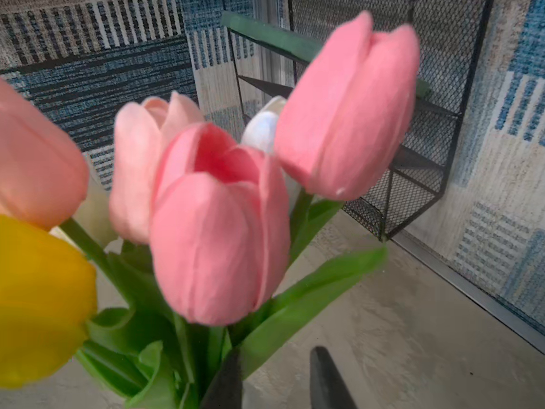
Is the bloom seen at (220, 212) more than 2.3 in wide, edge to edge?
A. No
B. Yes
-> A. No
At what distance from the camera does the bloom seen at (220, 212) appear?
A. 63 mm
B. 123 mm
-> A. 63 mm
